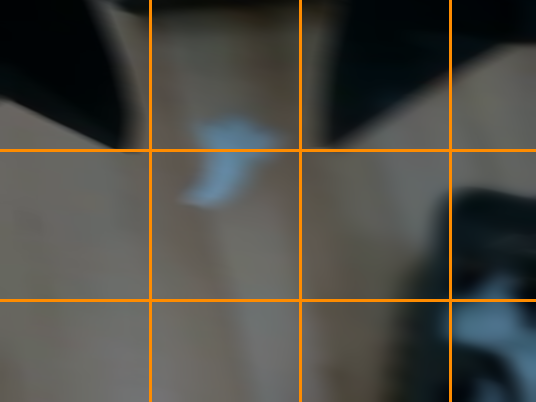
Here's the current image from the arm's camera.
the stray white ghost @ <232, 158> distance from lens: 5.5 in
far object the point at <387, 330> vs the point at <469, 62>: the point at <387, 330>
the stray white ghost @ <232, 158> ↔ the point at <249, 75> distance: 1.1 in
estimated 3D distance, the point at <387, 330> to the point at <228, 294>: 2.0 in
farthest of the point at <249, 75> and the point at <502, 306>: the point at <249, 75>
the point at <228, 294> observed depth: 5.2 in
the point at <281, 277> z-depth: 5.3 in
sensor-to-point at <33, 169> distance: 5.4 in
